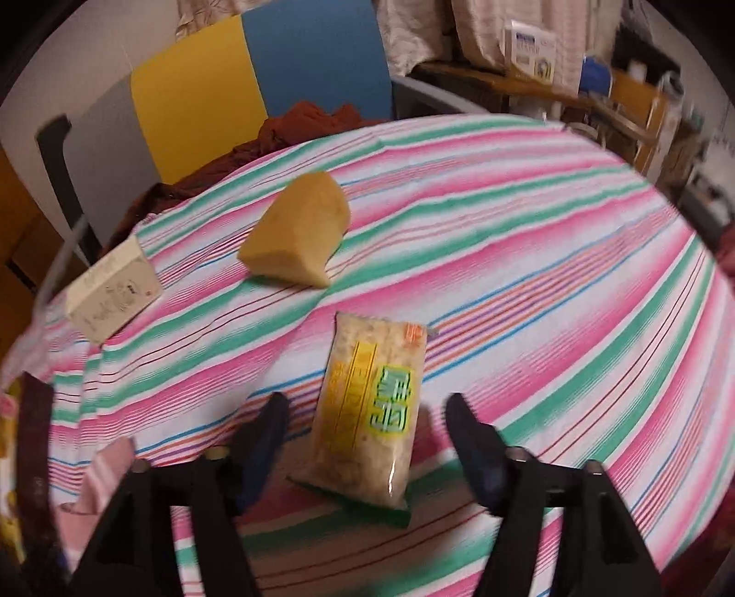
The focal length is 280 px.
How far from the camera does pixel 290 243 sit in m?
0.158

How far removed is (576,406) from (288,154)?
1.241 ft

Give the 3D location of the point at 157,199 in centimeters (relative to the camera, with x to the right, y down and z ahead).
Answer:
(-45.8, -27.1, 45.4)

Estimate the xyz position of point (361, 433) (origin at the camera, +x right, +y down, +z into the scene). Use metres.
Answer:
(-0.002, 0.051, 0.122)

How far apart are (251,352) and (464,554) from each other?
173 mm

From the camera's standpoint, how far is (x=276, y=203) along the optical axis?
0.183 m

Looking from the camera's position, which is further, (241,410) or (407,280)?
(407,280)

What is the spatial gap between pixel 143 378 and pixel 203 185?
0.578 metres

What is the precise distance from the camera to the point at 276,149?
334 mm

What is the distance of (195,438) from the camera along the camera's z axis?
144 mm

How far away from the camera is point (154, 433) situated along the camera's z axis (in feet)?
0.474

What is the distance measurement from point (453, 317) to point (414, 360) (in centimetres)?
5.1

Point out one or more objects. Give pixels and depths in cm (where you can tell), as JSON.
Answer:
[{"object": "yellow-green snack packet", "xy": [368, 413], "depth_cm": 12.6}, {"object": "yellow sponge", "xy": [296, 239], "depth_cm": 15.8}, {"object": "white carton box", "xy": [113, 294]}]

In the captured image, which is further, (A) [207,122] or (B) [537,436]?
(A) [207,122]

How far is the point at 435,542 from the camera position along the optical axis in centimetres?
10.4

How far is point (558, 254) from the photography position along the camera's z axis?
19.0 cm

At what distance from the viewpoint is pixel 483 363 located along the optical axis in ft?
0.503

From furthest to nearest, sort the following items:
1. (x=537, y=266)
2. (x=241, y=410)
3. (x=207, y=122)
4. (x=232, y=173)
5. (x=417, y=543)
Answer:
(x=207, y=122) > (x=232, y=173) > (x=537, y=266) > (x=241, y=410) > (x=417, y=543)
